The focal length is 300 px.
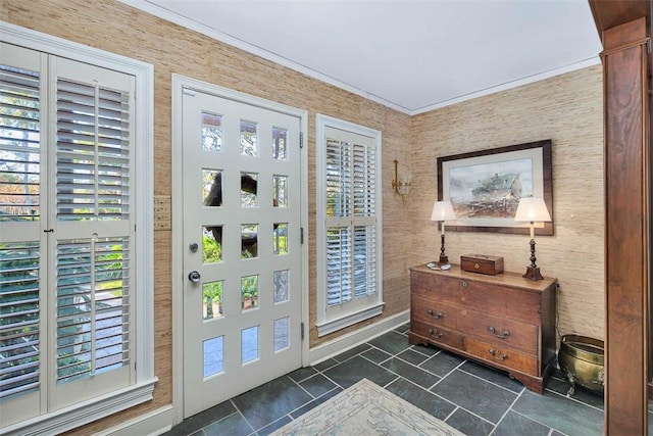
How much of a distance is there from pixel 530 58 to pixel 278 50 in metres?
2.02

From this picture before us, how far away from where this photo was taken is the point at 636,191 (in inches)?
47.3

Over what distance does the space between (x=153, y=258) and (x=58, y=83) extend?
3.37 feet

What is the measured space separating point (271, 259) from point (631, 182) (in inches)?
81.7

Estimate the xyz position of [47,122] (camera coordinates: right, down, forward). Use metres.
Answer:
(-1.39, -0.48, 1.48)

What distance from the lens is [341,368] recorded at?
8.36 ft

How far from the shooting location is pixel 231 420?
1912 mm

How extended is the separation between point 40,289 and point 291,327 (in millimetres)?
1599

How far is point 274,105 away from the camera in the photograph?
2350mm

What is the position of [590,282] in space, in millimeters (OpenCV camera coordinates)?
(2152, 524, 2426)

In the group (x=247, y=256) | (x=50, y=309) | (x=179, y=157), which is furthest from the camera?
(x=247, y=256)

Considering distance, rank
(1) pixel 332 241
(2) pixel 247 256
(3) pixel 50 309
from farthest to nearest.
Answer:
(1) pixel 332 241 → (2) pixel 247 256 → (3) pixel 50 309

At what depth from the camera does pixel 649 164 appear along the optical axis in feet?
4.32

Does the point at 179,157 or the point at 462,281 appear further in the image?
the point at 462,281

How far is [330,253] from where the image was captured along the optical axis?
9.05ft

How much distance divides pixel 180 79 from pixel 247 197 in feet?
2.86

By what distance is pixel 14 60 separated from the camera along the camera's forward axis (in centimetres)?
141

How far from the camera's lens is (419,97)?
3.21m

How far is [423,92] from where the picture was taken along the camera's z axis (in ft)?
10.1

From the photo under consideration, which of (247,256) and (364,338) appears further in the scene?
(364,338)

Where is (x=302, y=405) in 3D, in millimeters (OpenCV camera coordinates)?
(-166, 1297, 2055)

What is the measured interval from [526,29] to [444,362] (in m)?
2.65

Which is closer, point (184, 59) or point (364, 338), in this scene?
point (184, 59)
